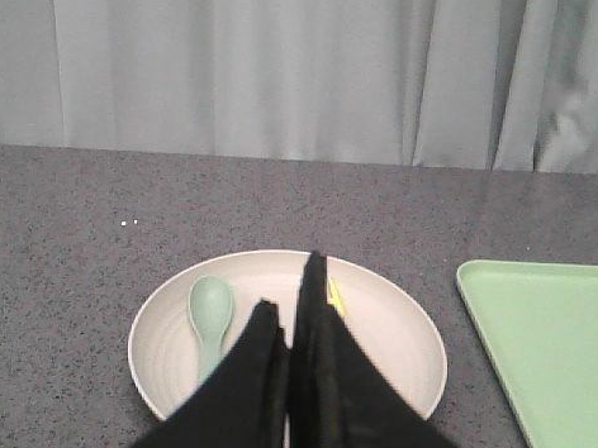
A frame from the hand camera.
Along the viewing direction, how far away is pixel [156, 311], in mm?
475 millimeters.
How distant is pixel [156, 311] from pixel [243, 215], in mm?
210 millimeters.
Let me know whether pixel [527, 446] is farther from the camera than 600 millimeters.
No.
How far off is pixel [72, 120] from whoever took this picture, in mm?
762 millimeters.
Work out how far pixel [243, 215] is from the camera's viewpoint. Use mm.
665 millimeters.
Give the depth of pixel [493, 285] relative to the camera. Use mm.
581 millimeters.
Please report the distance between the lens and pixel [150, 52]. Use mm.
728 millimeters.
